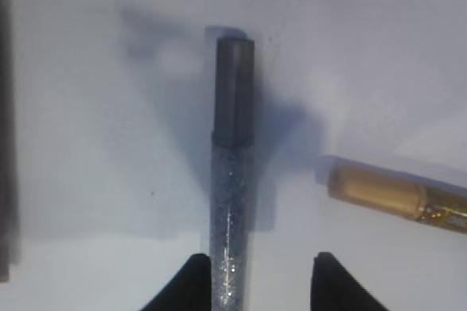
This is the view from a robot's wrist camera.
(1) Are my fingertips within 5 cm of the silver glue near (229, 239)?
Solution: Yes
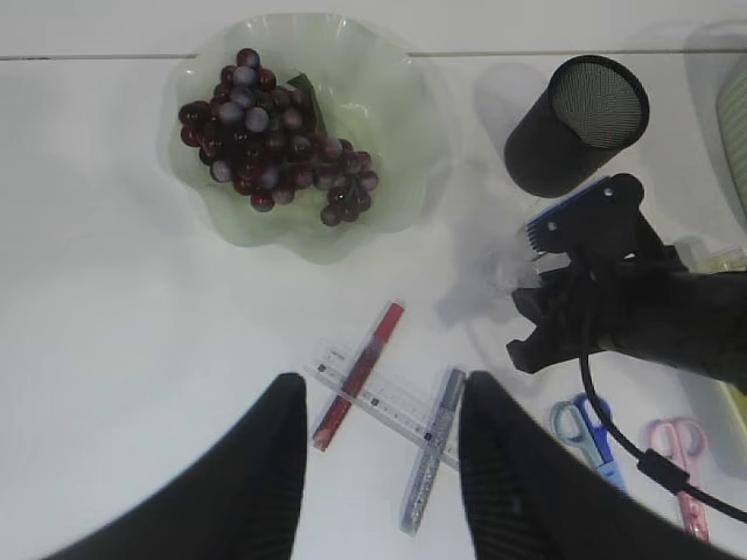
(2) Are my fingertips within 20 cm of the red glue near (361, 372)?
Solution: No
